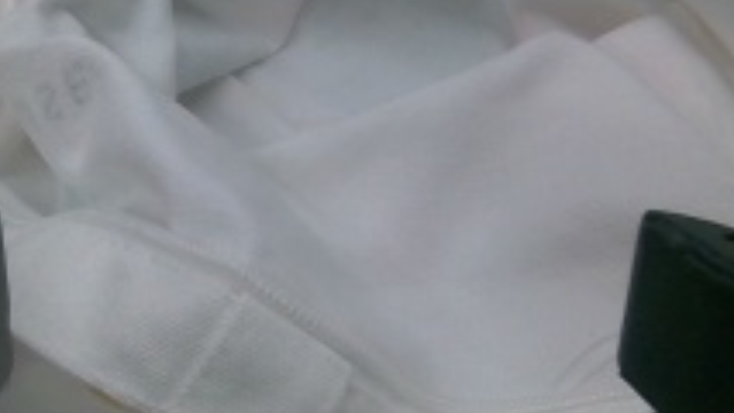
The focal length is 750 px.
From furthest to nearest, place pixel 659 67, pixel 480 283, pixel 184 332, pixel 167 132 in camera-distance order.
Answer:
pixel 659 67
pixel 480 283
pixel 167 132
pixel 184 332

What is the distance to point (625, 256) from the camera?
0.563 ft

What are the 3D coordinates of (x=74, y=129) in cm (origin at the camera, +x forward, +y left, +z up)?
(16.4, 6.7, 1.8)

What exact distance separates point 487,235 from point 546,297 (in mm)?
21

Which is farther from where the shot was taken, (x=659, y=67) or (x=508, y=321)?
(x=659, y=67)

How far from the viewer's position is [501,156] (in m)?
0.192

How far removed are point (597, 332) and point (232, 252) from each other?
7.9cm

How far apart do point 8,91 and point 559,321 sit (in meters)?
0.137

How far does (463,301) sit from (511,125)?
4.8cm

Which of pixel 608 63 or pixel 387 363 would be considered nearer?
pixel 387 363

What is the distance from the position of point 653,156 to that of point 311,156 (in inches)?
3.14

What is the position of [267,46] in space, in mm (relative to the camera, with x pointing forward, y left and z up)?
(273, 37, 59)

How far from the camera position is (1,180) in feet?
0.643

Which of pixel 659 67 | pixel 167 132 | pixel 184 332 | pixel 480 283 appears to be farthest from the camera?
pixel 659 67

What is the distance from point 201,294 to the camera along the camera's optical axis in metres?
0.123

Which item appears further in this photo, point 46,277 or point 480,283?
point 480,283

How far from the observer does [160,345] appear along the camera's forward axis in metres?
0.119

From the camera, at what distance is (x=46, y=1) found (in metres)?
0.194

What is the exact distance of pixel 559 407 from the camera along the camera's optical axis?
0.148 metres

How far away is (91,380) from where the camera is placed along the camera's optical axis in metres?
0.118

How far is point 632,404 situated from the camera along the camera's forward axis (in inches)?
5.71

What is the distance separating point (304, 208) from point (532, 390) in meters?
0.070

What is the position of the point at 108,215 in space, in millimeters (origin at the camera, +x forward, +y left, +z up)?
(144, 52, -2)
